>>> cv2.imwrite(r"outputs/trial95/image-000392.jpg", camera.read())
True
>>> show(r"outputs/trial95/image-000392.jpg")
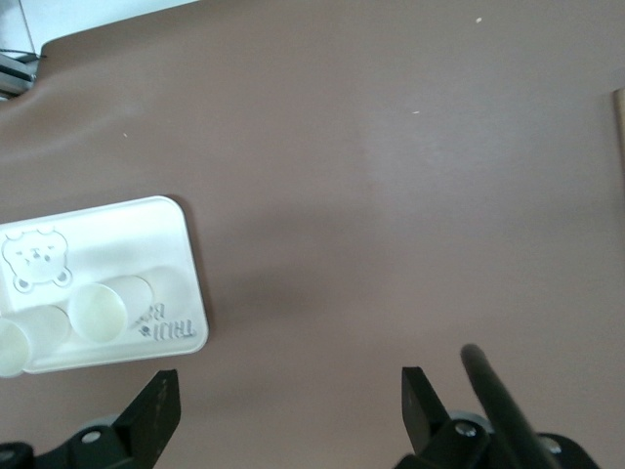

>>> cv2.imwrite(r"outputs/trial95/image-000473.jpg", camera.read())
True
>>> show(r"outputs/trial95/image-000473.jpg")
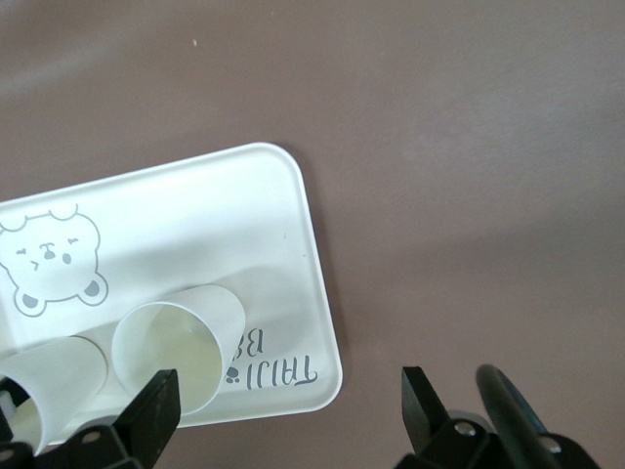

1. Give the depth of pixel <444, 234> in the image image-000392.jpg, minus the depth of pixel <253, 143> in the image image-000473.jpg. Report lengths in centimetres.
19.0 cm.
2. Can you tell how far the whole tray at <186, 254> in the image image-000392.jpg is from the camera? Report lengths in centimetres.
About 51.6 cm.
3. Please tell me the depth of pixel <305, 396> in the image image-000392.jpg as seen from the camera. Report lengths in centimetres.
About 52.9 cm.
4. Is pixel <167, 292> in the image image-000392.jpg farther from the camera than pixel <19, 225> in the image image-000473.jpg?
Yes.
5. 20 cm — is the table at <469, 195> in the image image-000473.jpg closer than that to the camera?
No.
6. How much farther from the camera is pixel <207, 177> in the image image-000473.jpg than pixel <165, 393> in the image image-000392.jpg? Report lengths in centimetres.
17.0 cm.
